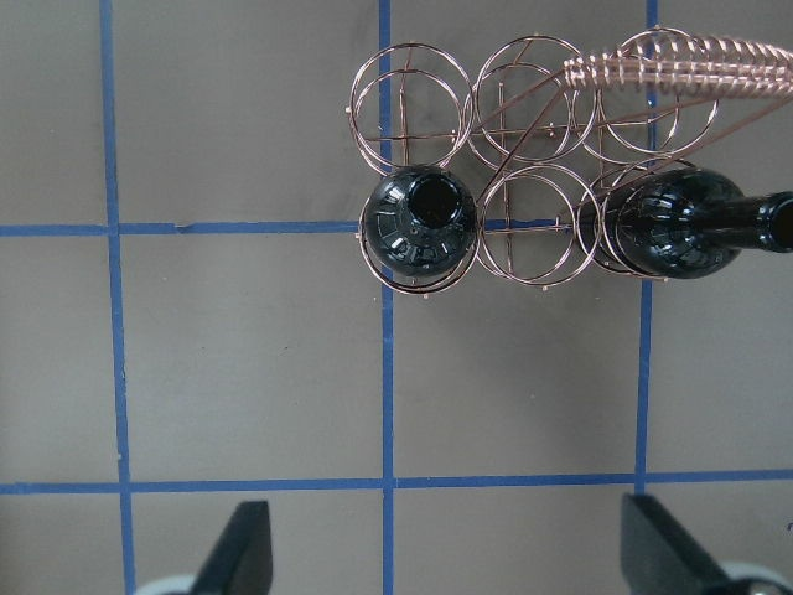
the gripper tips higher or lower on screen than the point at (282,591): Higher.
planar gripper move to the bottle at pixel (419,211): Left by 0.3 cm, then up by 8.8 cm.
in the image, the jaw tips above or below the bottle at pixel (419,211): Below.
